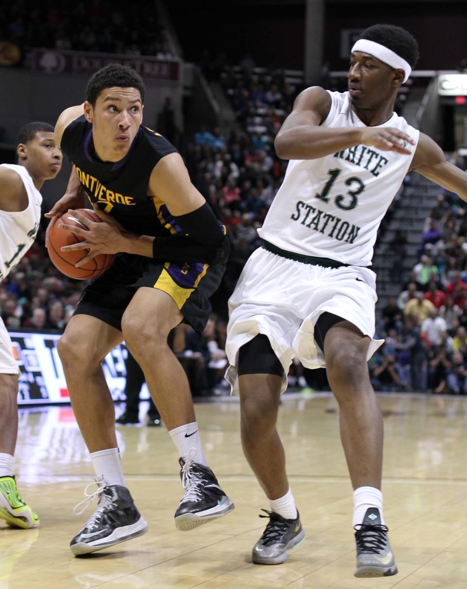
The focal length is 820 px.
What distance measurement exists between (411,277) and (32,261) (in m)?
7.63

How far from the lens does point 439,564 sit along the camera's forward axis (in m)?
3.46

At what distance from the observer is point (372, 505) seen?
117 inches

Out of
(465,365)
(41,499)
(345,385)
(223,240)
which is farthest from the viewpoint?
(465,365)

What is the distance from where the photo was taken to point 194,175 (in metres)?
17.8

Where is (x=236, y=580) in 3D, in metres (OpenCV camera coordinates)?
(0.01, 1.11, 3.19)

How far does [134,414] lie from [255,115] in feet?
50.2

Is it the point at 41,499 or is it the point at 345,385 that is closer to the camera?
the point at 345,385

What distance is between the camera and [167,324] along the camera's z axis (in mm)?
3621

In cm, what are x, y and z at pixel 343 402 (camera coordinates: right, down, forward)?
(42, 42, 315)

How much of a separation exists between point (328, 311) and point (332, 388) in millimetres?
307

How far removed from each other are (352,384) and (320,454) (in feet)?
13.7

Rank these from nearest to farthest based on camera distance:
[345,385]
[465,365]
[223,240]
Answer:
[345,385]
[223,240]
[465,365]

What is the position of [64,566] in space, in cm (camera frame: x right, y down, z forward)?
(-69, 111, 336)

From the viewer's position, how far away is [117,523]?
3559 mm

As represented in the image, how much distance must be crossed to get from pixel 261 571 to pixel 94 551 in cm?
72

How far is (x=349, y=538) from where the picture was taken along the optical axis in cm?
397

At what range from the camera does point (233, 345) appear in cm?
356

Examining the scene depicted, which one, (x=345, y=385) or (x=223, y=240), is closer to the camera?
(x=345, y=385)

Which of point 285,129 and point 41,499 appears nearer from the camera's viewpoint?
point 285,129

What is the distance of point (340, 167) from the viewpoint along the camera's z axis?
3.55 meters

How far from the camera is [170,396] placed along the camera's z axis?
11.7 ft

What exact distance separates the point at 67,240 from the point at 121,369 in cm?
789
